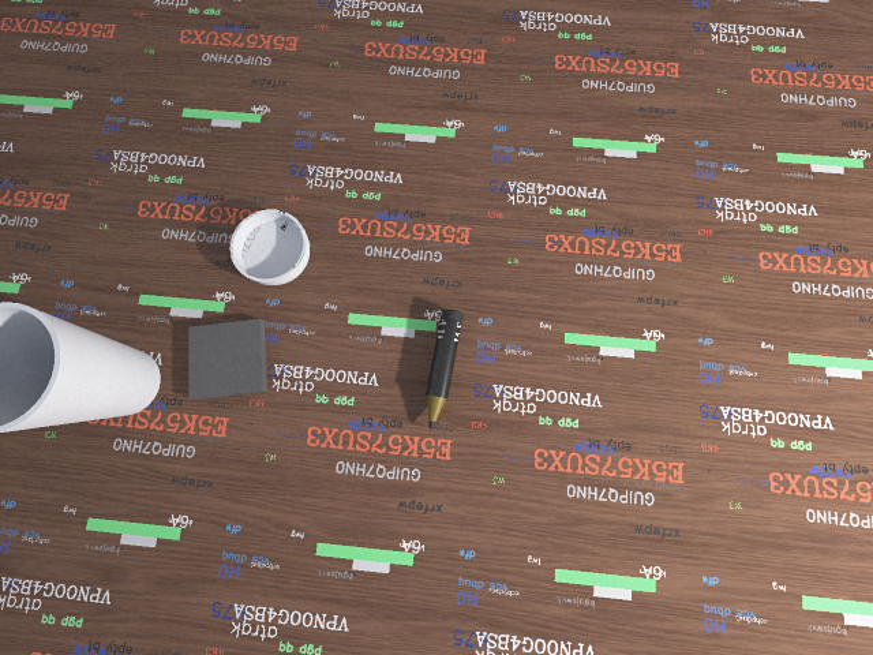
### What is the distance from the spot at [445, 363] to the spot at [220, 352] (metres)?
Approximately 0.173m.

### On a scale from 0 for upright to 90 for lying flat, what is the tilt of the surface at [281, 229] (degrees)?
Approximately 89°.

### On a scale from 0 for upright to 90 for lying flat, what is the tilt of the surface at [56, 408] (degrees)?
Approximately 6°.

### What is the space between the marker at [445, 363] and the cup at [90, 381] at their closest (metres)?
Approximately 0.205m.

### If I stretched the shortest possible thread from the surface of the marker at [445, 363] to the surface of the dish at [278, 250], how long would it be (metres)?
Approximately 0.115m.

